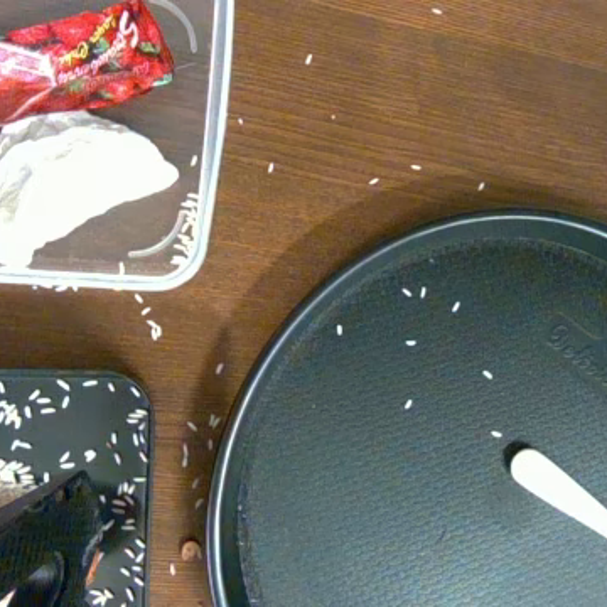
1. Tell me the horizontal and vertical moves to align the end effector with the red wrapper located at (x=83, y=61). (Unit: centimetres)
14.9cm left and 6.1cm up to line up with the red wrapper located at (x=83, y=61).
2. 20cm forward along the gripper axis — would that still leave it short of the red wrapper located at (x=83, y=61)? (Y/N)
Y
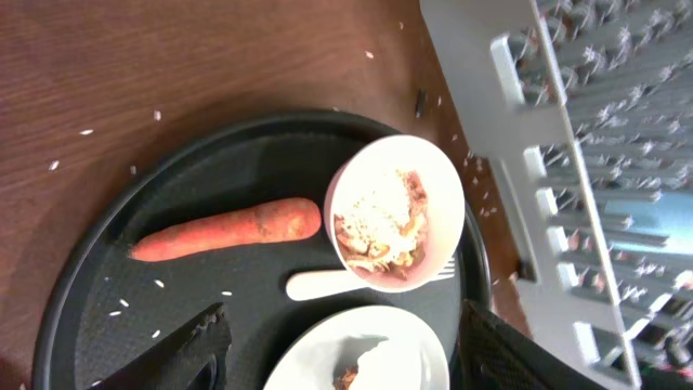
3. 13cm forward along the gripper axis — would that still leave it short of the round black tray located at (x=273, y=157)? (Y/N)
Y
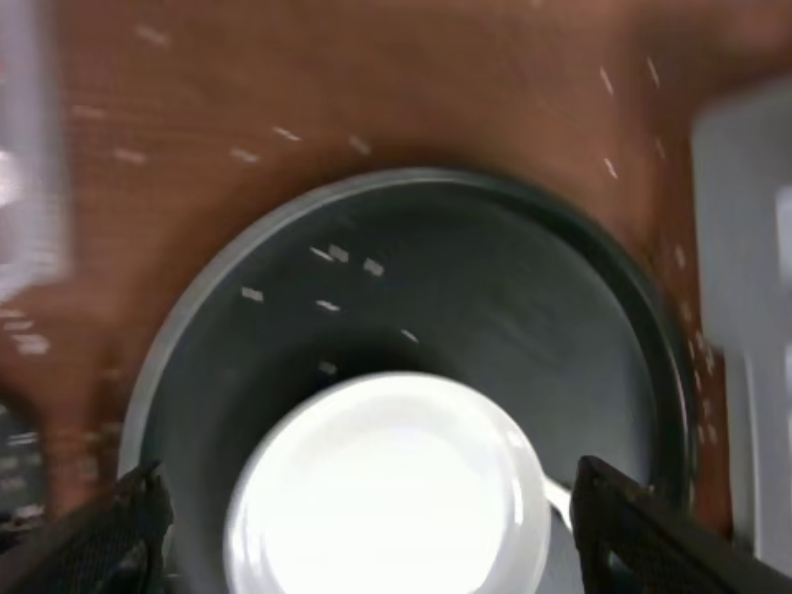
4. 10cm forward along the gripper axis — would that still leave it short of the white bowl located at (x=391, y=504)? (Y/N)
Y
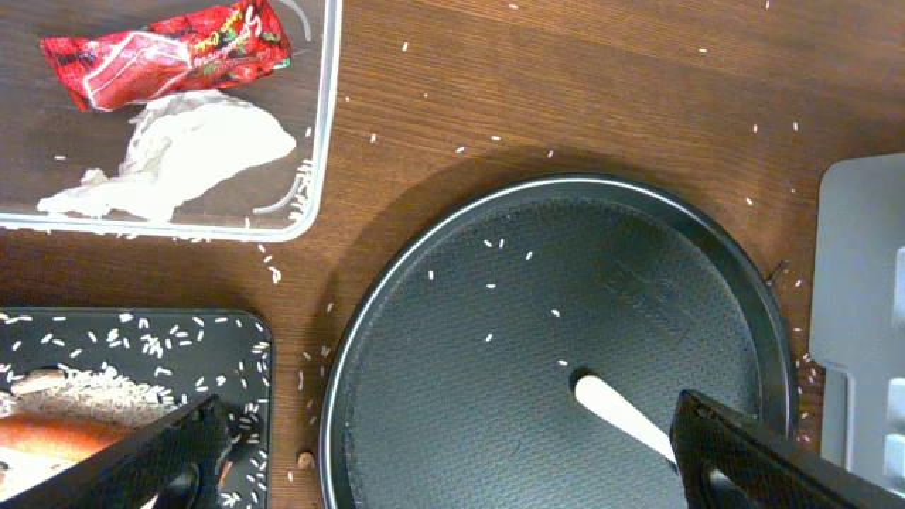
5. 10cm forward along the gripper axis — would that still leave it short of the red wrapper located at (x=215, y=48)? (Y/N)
Y
